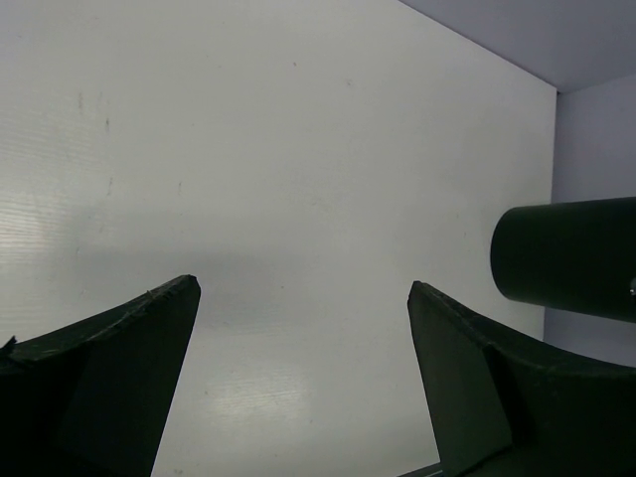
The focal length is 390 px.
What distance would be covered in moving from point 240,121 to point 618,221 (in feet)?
1.68

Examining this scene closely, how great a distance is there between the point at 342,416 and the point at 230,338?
0.20 m

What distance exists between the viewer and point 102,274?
364 millimetres

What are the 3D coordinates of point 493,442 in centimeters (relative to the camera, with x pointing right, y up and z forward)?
(3.6, -4.2, 8.0)

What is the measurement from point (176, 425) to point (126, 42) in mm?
385

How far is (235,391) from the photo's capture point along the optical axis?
0.44 m

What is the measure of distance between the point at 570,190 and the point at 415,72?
45.1 cm

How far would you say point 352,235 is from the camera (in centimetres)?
51.8

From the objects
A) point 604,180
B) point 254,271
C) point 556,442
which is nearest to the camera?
point 556,442

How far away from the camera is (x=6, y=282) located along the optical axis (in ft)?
1.07

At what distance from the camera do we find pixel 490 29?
2.008ft

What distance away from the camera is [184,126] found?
400mm

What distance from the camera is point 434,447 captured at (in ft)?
2.02

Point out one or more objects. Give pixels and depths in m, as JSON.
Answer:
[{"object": "tall black cylindrical bin", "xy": [565, 258], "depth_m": 0.562}]

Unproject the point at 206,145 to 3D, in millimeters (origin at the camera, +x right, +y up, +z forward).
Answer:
(-118, 102, 413)

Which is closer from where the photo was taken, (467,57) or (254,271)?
(254,271)

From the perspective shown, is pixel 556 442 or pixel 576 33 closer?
pixel 556 442

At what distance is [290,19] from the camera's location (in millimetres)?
461
